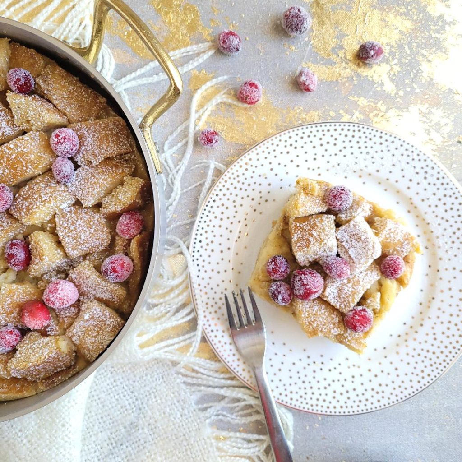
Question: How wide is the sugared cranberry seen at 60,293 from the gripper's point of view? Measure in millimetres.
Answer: 18 mm

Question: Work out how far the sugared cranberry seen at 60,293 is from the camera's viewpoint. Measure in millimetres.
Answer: 381 mm

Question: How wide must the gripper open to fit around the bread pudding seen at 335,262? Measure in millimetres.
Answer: 98 mm

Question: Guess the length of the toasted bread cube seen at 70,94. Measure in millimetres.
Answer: 45 mm

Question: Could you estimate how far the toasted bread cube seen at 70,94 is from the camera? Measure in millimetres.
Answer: 389 mm

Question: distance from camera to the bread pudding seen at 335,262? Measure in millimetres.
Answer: 388 mm

